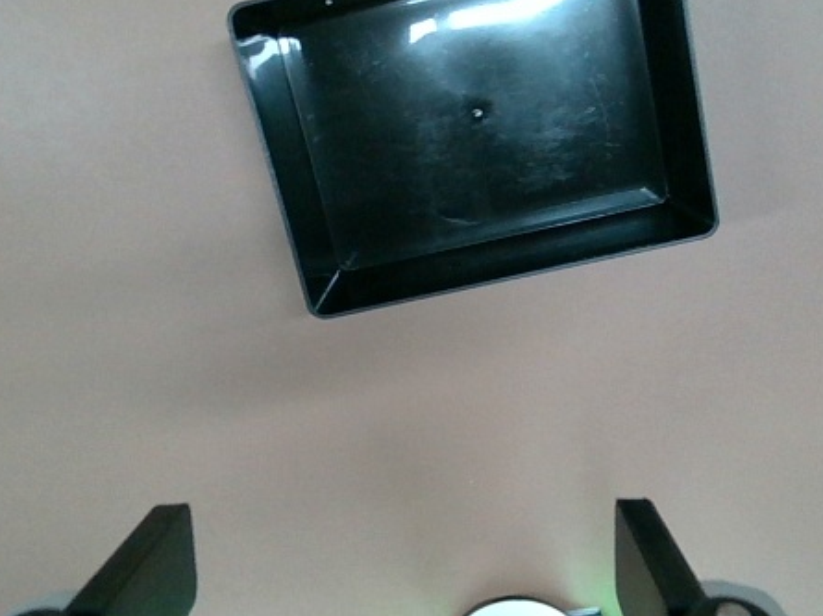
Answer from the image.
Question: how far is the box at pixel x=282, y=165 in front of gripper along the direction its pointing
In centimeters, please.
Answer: The box at pixel x=282, y=165: 40.3 cm.

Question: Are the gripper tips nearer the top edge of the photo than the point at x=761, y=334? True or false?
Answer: False.

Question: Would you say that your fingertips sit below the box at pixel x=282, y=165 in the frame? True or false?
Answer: True.

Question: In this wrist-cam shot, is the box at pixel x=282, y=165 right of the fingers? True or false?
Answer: False.

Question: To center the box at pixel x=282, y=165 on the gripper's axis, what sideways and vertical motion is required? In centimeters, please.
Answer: It's 11.7 cm left and 8.0 cm up.

